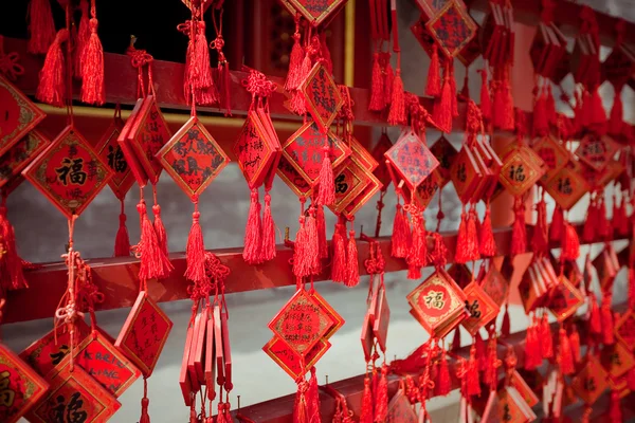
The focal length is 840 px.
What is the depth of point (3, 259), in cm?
108.8
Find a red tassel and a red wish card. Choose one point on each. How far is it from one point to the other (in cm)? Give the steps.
Red tassel: pixel (93, 69), depth ≈ 112.0 cm
Red wish card: pixel (69, 172), depth ≈ 112.7 cm
Offset across the image ≈ 14.2 cm
Depth offset = 112.7 − 112.0 = 0.7 cm
Straight-line distance = √(offset across the image² + depth offset²) = √(14.2² + 0.7²) = 14.2 cm
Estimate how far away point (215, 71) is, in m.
1.245
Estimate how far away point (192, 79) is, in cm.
120.4
